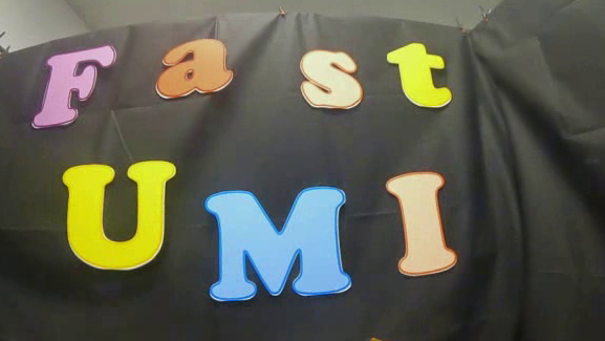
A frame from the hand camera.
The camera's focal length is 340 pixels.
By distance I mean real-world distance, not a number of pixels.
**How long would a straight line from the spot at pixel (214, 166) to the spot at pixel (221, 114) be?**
0.174 m

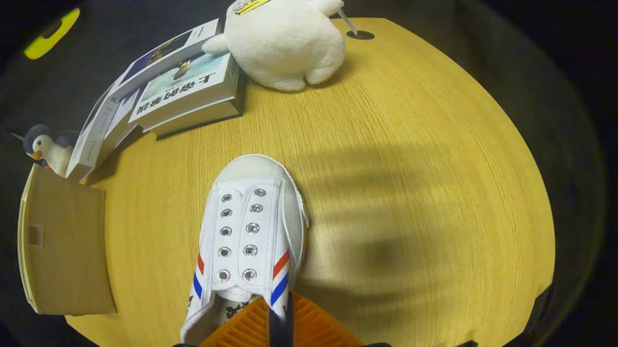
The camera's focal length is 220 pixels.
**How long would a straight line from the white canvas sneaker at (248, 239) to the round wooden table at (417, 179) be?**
0.177 m

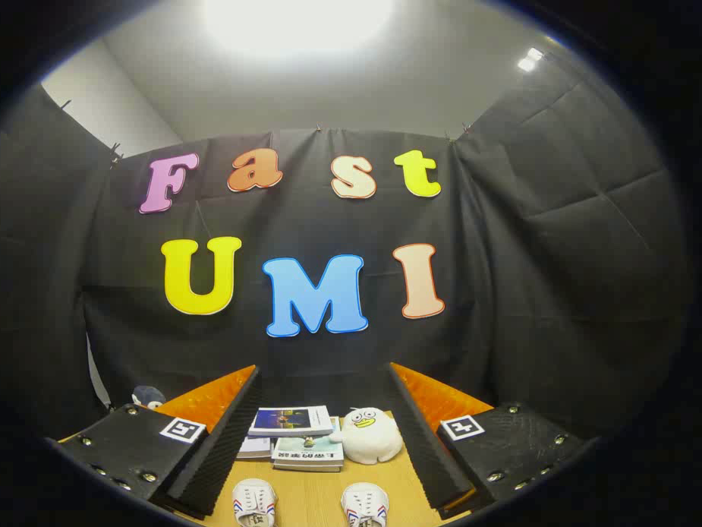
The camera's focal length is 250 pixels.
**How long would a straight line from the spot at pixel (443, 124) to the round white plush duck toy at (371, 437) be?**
2.724 m

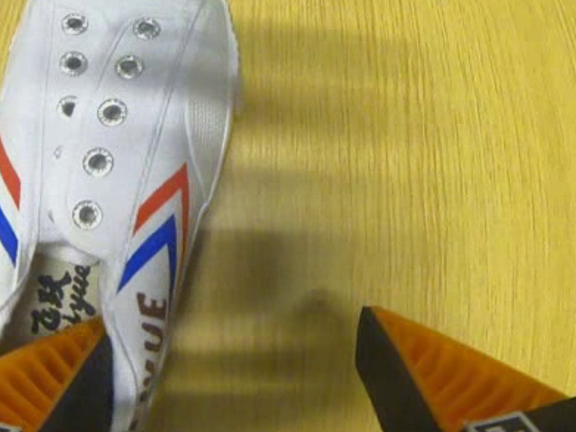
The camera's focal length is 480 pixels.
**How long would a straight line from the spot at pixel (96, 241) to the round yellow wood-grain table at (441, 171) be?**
0.163 m

